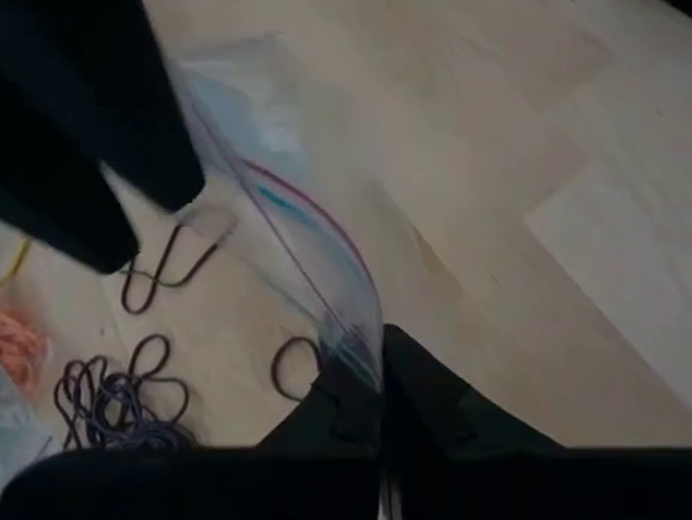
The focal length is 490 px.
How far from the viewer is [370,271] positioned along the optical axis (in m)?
0.273

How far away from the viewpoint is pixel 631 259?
217mm

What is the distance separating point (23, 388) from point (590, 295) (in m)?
0.396

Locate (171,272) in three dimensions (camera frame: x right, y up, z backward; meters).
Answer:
(-0.122, -0.009, -0.340)

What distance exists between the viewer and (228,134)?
0.343 meters

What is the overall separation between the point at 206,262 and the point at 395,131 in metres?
0.151

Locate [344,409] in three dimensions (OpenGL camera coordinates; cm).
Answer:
(0.0, -2.1, -6.7)

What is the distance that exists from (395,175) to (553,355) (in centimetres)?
12.6

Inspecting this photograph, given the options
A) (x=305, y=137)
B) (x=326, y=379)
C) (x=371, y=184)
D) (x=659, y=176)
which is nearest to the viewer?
(x=326, y=379)

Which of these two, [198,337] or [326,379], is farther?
[198,337]

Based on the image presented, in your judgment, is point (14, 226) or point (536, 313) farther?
point (536, 313)

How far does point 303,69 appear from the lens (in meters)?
0.324

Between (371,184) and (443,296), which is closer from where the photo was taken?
(443,296)

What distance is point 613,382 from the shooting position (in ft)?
0.690

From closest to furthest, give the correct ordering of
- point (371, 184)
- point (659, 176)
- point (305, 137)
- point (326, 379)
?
point (326, 379) → point (659, 176) → point (371, 184) → point (305, 137)

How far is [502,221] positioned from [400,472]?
0.184 meters

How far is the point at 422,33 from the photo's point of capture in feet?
0.948

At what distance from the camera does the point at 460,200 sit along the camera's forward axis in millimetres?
258

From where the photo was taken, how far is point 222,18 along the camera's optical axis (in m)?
0.371

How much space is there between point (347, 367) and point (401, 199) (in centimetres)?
20.0

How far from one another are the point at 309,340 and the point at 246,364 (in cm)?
4.6

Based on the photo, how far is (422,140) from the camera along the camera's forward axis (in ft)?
0.901

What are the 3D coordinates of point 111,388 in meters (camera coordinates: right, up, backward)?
(-0.164, -0.090, -0.336)
